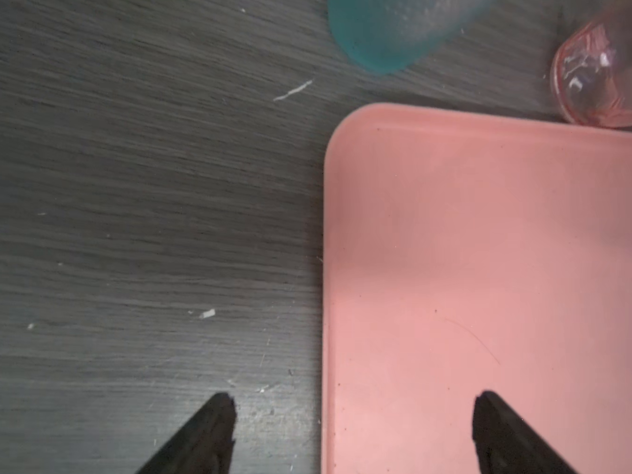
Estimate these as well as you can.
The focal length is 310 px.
Consider the tall blue tumbler at (x=397, y=6). Is the salmon-pink tray at (x=551, y=264) to its right or its left in the image?
right
To get to the tall blue tumbler at (x=397, y=6), what vertical direction in the photo does the salmon-pink tray at (x=551, y=264) need to move in?
up
Looking at the salmon-pink tray at (x=551, y=264), would the tall blue tumbler at (x=397, y=6) have to come closer to the camera or go farther from it to end up there?
farther
